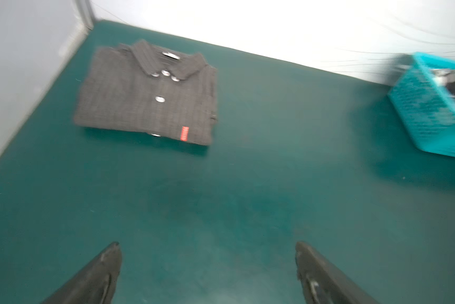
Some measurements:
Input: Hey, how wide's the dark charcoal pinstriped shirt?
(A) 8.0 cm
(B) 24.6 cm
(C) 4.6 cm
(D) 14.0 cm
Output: (B) 24.6 cm
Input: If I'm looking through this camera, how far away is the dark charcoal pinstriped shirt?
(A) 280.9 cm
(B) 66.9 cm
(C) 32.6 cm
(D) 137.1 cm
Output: (C) 32.6 cm
